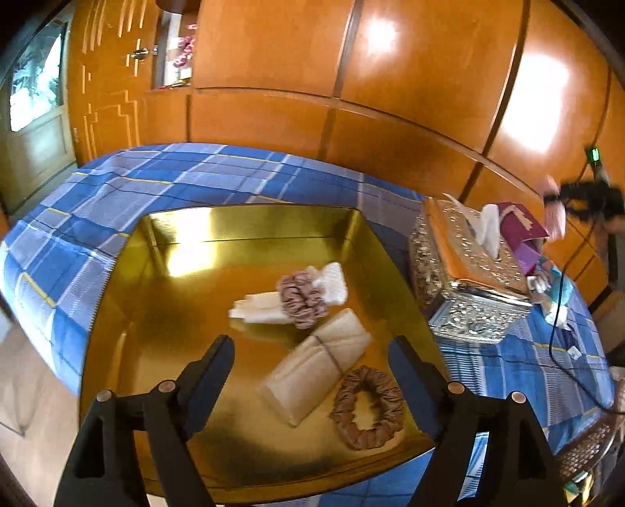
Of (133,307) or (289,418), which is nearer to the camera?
(289,418)

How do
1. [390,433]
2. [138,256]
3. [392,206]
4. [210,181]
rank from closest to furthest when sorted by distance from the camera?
[390,433], [138,256], [210,181], [392,206]

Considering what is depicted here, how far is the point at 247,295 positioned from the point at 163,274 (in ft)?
0.346

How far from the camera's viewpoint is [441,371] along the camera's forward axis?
0.517ft

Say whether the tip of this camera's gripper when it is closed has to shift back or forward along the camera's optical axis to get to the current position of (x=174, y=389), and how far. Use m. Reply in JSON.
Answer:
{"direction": "back", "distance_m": 0.064}

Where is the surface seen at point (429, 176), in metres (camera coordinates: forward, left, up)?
(0.508, -0.294, 0.236)

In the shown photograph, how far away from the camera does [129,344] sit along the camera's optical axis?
6.89 inches

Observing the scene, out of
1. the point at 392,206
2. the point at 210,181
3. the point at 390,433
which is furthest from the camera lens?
the point at 392,206

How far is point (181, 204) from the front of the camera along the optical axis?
0.338m

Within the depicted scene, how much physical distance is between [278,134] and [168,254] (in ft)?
1.368

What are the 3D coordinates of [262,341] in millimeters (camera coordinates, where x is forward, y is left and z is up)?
(210, 44, -64)

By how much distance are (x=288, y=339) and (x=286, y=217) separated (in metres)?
0.151

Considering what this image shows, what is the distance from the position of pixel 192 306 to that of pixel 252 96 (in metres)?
0.512

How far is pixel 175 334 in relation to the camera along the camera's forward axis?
0.646 feet

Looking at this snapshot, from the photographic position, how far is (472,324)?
195 millimetres

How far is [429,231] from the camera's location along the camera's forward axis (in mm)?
246

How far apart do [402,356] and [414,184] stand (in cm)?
55.3

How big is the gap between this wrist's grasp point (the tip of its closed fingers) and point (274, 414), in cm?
9.2

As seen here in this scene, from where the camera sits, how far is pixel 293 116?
18.75 inches

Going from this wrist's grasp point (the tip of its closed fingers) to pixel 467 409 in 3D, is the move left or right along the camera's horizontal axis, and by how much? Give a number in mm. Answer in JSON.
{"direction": "right", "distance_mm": 52}

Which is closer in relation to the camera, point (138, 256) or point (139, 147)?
point (138, 256)

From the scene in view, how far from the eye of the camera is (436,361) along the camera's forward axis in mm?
166

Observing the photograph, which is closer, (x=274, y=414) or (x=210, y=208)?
(x=274, y=414)

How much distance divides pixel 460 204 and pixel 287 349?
0.220 meters

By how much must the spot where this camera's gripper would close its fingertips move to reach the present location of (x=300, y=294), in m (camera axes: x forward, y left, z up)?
(0.073, 0.008, 0.015)

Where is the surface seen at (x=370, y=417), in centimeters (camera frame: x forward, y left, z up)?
(17.1, -5.1, -12.2)

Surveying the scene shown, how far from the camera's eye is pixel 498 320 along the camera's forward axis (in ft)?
0.604
